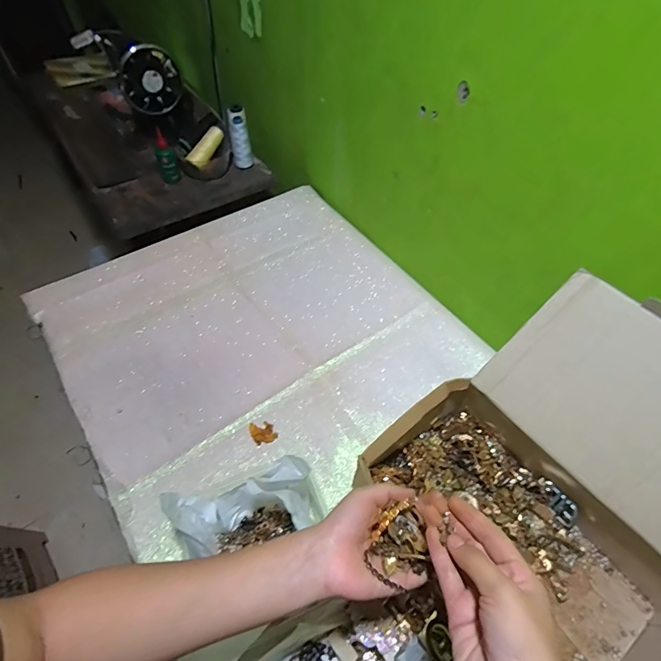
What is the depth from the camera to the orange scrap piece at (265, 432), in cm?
59.8
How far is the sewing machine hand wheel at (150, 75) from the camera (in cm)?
91.0
